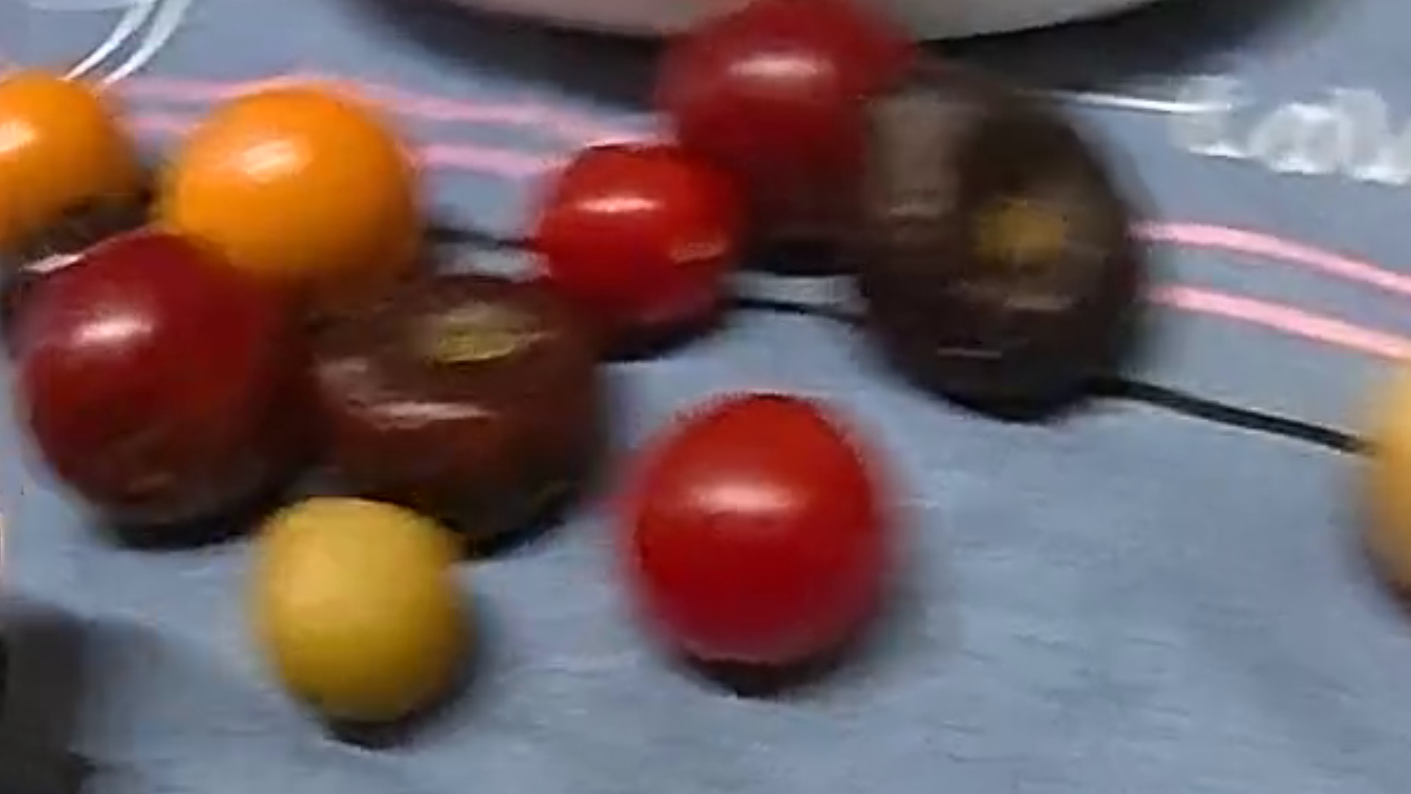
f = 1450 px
[request] Panning which way, left or right, would carry the small yellow fruit at pixel 363,611 out of view before it ever reaches the centre?
[reply] right
[request] After a pan to centre the small yellow fruit at pixel 363,611 that goes twice as far as needed, on which side of centre does the small yellow fruit at pixel 363,611 end up, left or right?
[reply] right
